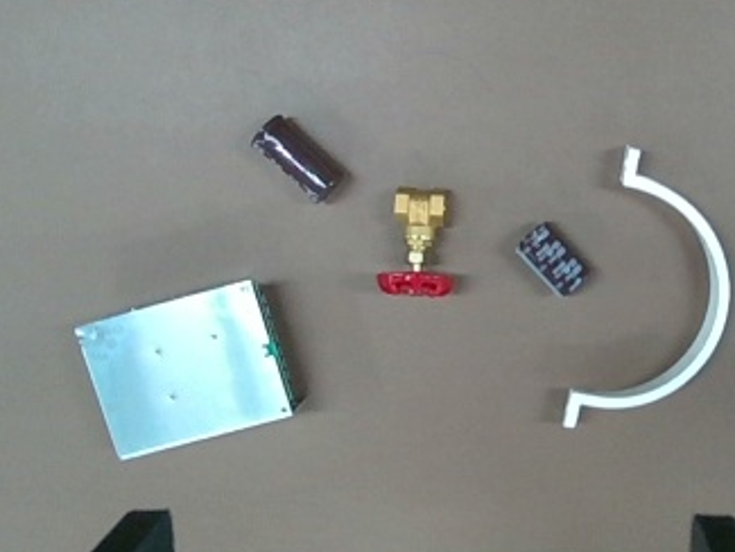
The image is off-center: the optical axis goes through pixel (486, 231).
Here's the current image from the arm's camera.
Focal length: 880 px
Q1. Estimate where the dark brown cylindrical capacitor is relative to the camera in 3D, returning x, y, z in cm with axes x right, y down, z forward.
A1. (-14.0, -6.1, 59.8)

